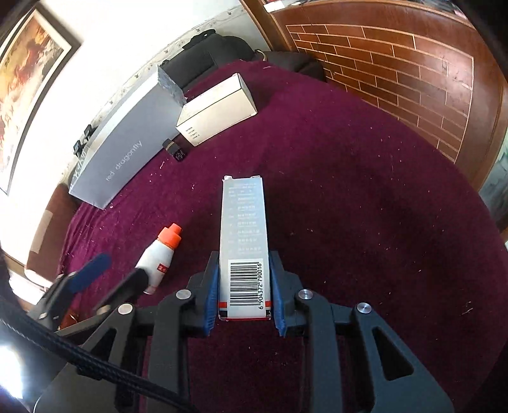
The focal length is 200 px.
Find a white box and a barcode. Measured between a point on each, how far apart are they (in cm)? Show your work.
White box: pixel (224, 105), depth ≈ 21.3 cm
Barcode: pixel (246, 273), depth ≈ 9.9 cm
Gap in the image plane ≈ 16.1 cm
Depth gap = 21.3 − 9.9 = 11.4 cm
Total distance = √(gap in the image plane² + depth gap²) = √(16.1² + 11.4²) = 19.7 cm
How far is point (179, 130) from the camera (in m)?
0.23
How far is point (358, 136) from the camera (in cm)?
13.4
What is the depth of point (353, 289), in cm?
9.1
